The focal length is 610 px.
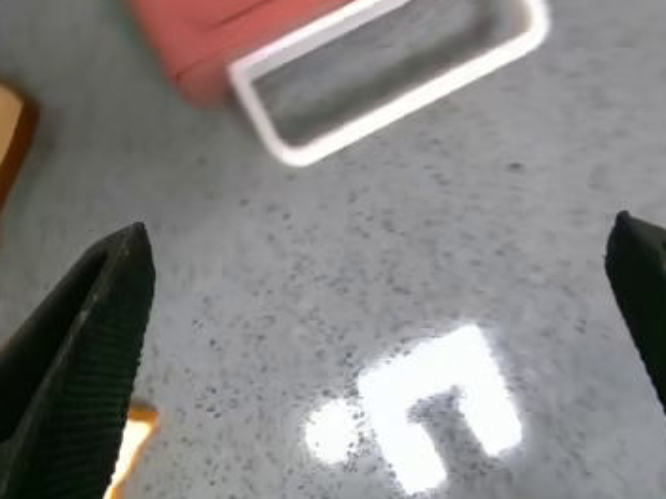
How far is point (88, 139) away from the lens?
317mm

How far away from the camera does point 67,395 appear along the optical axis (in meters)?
0.08

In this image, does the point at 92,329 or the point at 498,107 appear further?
the point at 498,107

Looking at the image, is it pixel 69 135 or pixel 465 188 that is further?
pixel 465 188

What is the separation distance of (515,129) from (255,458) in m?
0.23

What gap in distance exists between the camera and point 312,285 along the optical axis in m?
0.33

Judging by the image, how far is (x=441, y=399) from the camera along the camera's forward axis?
13.50 inches

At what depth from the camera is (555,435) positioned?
35.1 centimetres

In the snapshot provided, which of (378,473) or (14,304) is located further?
(378,473)

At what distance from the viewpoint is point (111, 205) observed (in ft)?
1.05

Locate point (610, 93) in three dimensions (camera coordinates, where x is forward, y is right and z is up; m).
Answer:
(0.345, 0.156, 0.087)

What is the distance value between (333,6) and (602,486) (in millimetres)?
305

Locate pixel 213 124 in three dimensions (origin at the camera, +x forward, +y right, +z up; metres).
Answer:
(0.323, -0.063, 0.065)

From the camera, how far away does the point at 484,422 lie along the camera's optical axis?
1.135 ft

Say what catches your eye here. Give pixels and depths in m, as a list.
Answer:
- handle (391, 50): 0.331 m

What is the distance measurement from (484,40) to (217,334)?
21.6 cm

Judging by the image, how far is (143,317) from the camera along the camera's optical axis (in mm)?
113

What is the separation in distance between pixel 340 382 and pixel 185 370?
0.08 m
